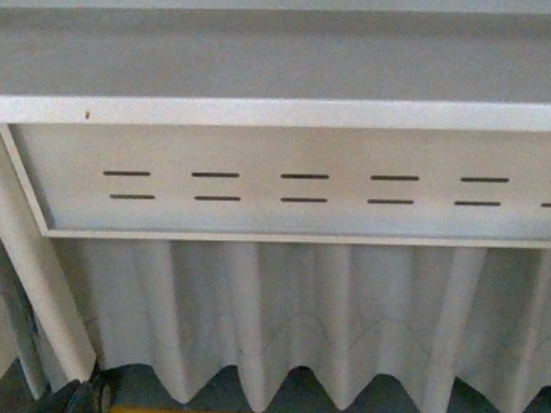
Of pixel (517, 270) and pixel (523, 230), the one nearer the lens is pixel (523, 230).
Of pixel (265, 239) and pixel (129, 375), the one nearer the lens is pixel (265, 239).
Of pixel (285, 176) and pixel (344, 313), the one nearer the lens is pixel (285, 176).
